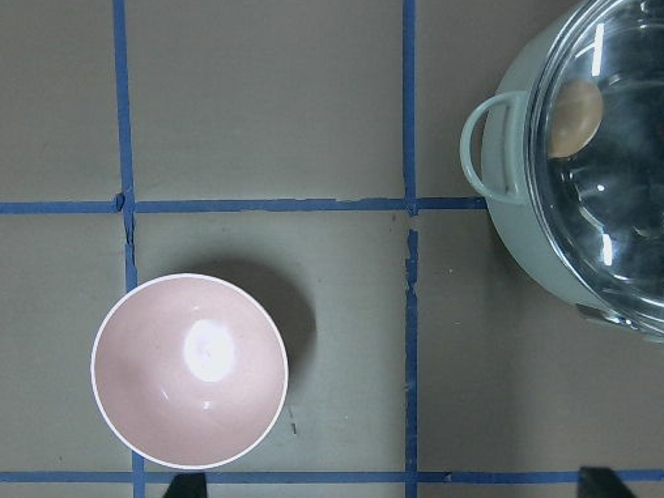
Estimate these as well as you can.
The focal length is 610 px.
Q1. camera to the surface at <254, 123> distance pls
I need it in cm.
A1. Approximately 51.1 cm.

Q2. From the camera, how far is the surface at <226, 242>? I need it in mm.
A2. Its depth is about 518 mm.

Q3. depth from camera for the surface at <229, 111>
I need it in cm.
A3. Somewhere near 51.1 cm.

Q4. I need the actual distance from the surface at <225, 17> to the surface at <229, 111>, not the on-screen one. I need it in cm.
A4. Roughly 7.6 cm.

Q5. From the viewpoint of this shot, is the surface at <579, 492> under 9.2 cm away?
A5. No.

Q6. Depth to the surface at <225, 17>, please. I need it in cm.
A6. The depth is 50.7 cm.

